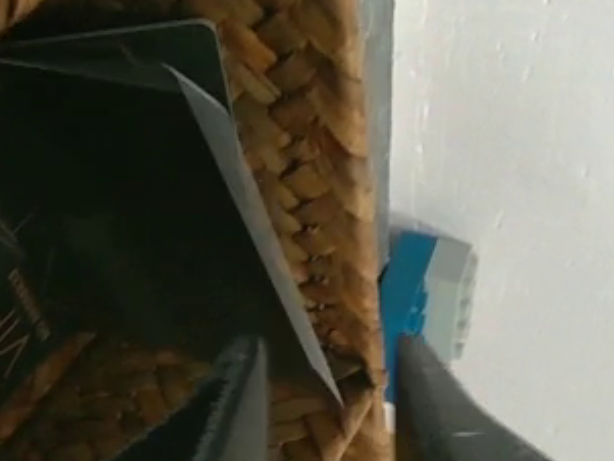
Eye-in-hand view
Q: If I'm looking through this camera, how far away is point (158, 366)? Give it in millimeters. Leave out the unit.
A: 233
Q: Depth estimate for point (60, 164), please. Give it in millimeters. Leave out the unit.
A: 183
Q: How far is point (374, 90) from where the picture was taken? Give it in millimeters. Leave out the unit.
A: 368
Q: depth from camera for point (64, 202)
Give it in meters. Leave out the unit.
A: 0.191
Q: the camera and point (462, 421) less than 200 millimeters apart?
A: Yes
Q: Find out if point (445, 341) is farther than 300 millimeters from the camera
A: Yes
